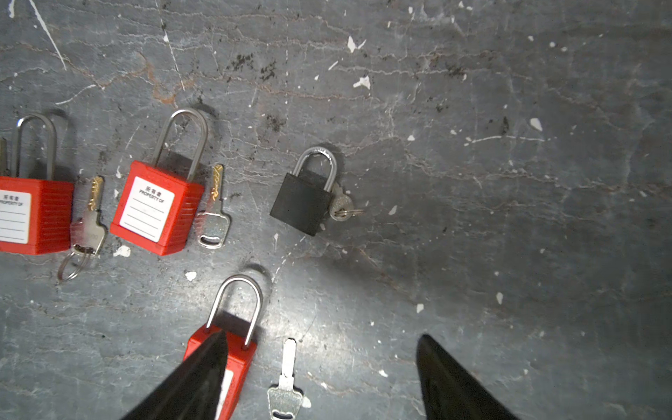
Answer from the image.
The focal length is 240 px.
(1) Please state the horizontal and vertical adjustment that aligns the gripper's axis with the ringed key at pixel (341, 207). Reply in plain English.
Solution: The offset is 1.5 cm to the right and 1.9 cm up.
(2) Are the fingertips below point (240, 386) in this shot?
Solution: No.
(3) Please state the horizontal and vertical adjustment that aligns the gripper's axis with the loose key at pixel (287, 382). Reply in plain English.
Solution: The offset is 2.1 cm to the left and 8.1 cm down.
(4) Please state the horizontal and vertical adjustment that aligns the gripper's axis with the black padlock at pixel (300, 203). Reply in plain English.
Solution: The offset is 1.1 cm to the left and 2.4 cm up.
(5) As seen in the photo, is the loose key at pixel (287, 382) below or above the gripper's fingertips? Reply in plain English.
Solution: The loose key at pixel (287, 382) appears below the gripper's fingertips in the photo.
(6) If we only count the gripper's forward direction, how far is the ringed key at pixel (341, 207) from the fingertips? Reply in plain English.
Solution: I'd say 7.7 cm.
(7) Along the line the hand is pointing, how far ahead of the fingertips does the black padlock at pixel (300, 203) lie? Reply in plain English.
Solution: About 7.2 cm along the axis.
